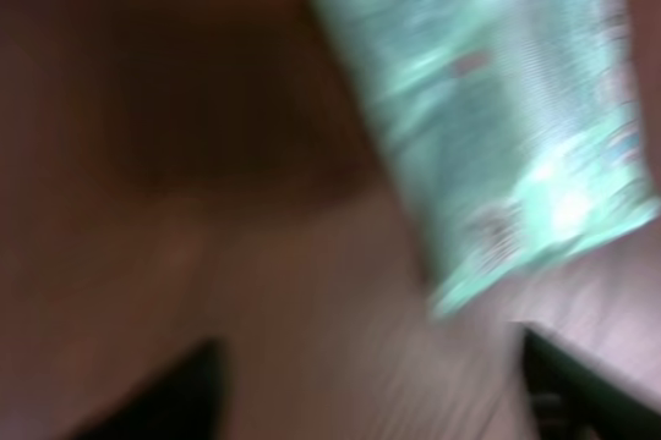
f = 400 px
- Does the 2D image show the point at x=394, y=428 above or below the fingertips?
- below
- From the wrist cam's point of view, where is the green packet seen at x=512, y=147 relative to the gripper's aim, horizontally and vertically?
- right 5.5 centimetres, up 3.4 centimetres
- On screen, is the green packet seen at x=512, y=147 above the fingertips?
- yes
